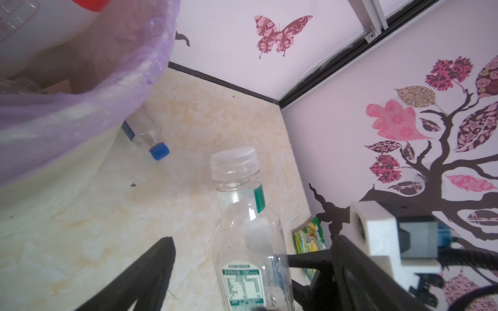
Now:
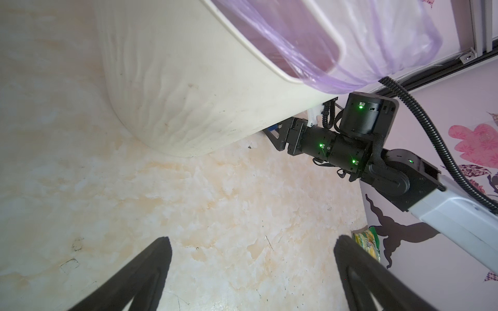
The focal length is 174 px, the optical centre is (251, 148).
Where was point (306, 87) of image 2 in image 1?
moved
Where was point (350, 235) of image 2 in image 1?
[289, 236]
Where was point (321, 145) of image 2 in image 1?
moved
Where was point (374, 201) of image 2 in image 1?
[317, 190]
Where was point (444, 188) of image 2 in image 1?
moved
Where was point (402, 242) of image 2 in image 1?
[343, 224]
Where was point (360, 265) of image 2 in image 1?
on the gripper
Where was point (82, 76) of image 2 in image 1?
out of view
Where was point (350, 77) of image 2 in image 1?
moved
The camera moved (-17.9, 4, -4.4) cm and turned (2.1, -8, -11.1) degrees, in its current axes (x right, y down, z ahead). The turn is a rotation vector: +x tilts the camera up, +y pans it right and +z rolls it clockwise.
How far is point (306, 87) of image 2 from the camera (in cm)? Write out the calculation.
In image 1: it moved, so can't triangulate
Estimated depth ≈ 10.8 cm
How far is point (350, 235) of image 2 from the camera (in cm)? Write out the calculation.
In image 1: (289, 236)
Lens distortion: small, but non-square pixels can throw off triangulation
Estimated depth ≈ 56.7 cm
